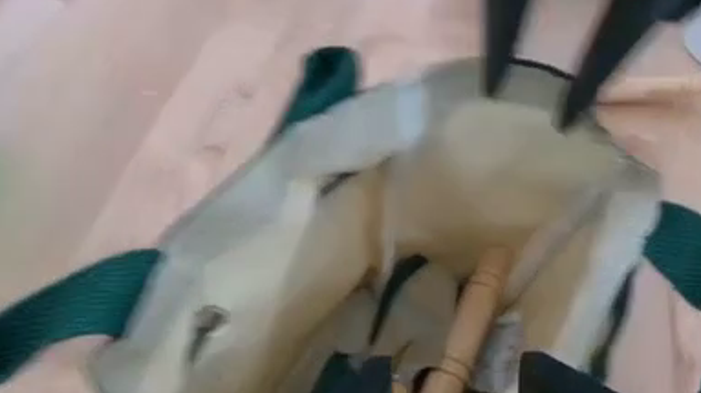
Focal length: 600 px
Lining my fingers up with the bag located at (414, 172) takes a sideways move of 3mm left.
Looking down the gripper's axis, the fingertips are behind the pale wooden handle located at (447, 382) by 133mm.
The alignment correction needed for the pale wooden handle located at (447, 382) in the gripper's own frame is 12mm right and 80mm down.
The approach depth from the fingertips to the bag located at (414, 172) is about 150mm.
